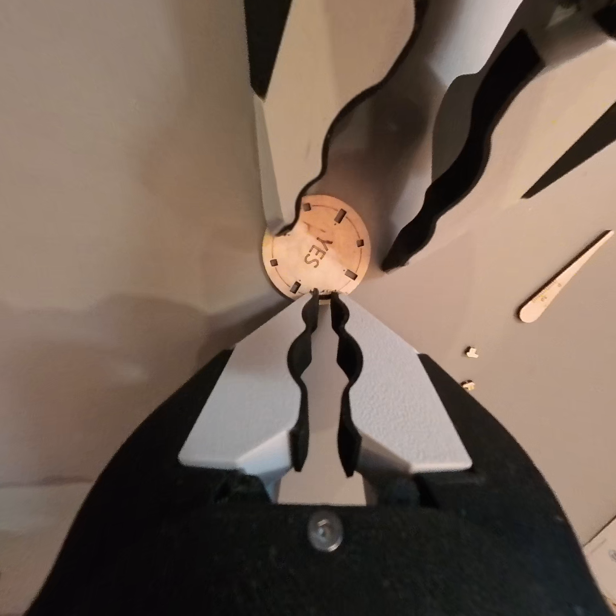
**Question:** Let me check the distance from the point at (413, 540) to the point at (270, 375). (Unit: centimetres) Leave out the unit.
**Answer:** 5.1

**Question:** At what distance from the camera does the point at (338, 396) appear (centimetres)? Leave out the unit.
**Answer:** 17.9

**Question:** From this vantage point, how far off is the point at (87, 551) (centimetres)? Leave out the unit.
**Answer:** 5.1

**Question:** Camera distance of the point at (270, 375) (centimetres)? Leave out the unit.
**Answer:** 8.6

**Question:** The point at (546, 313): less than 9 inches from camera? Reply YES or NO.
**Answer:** YES

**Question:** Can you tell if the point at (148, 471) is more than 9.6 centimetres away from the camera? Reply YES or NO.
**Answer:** NO

